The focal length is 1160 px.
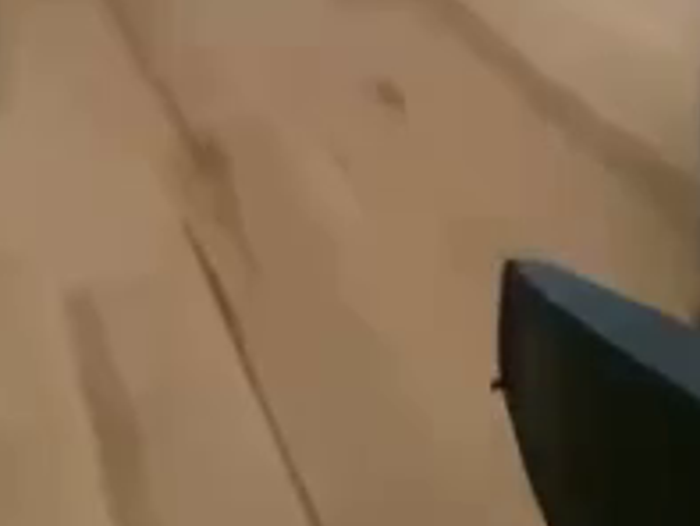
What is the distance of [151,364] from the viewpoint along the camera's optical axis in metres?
0.31

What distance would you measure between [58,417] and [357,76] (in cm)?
17.0

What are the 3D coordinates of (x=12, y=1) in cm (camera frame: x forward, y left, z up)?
(54.0, 16.3, 12.6)

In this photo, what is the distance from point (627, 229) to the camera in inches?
12.55

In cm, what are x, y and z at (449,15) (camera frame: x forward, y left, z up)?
(42.8, -3.5, 9.0)

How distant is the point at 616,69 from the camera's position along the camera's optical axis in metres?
0.38

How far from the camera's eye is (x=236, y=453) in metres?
0.28

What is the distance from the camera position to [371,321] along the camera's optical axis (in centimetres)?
30.9

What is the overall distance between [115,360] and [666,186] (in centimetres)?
15.5

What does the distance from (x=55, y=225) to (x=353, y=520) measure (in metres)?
0.16

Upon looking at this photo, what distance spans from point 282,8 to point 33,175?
12.7 centimetres

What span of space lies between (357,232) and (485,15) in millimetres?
124

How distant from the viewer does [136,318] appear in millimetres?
328

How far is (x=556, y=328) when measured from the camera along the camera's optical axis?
10.2cm

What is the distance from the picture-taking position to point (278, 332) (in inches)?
12.32

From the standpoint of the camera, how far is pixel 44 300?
345 mm

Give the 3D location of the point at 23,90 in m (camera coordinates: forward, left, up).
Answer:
(0.459, 0.133, 0.070)

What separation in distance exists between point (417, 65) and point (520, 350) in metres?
0.31
